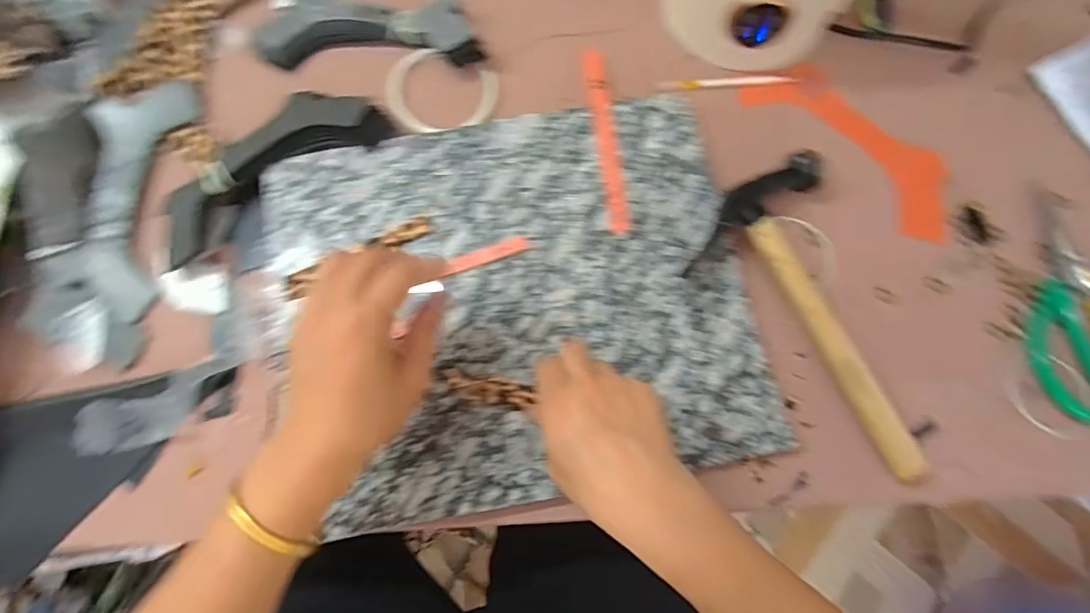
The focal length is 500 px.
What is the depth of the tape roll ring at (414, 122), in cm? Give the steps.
Endpoints: (384, 90), (499, 90)
Actual size ≈ 10.0 cm
Apparent size = 499 - 384 = 115 px
Depth = focal length · actual size / apparent size = 500 · 10.0 / 115 = 43.5 cm
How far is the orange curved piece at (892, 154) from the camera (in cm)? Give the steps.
Endpoints: (749, 87), (943, 242)
Actual size ≈ 22.0 cm
Apparent size = √((943 - 749)² + (242 - 87)²) = 248 px
Depth = focal length · actual size / apparent size = 500 · 22.0 / 248 = 44.4 cm
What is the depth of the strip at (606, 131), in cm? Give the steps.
Endpoints: (591, 50), (622, 233)
Actual size ≈ 15.6 cm
Apparent size = √((622 - 591)² + (233 - 50)²) = 186 px
Depth = focal length · actual size / apparent size = 500 · 15.6 / 186 = 41.9 cm
